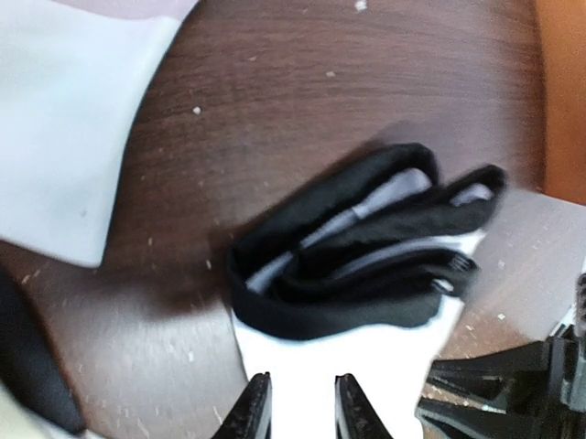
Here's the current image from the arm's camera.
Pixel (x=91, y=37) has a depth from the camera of 0.061 metres.
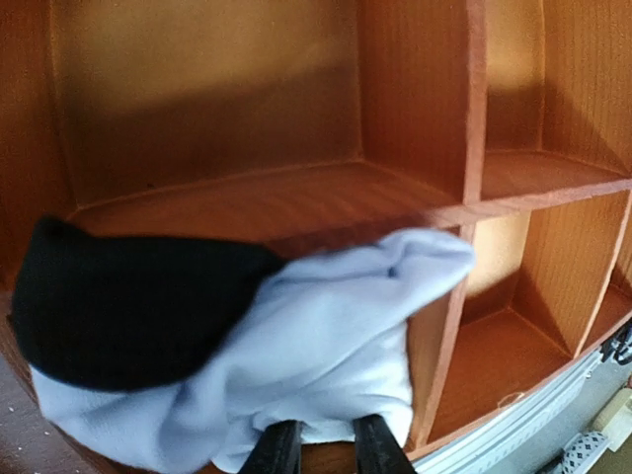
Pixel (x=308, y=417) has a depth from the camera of 0.075 metres.
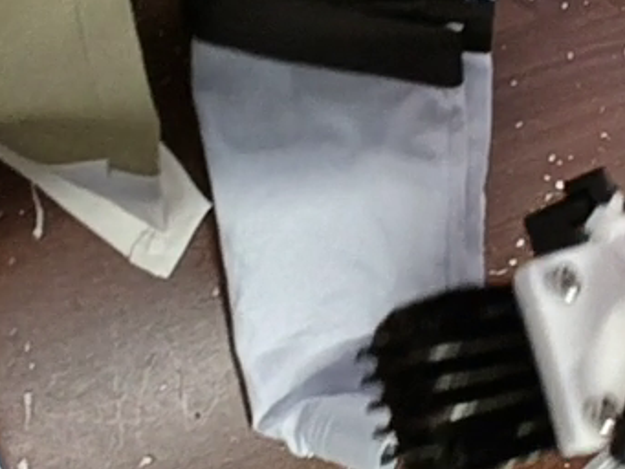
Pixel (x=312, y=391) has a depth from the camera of 0.204 metres.
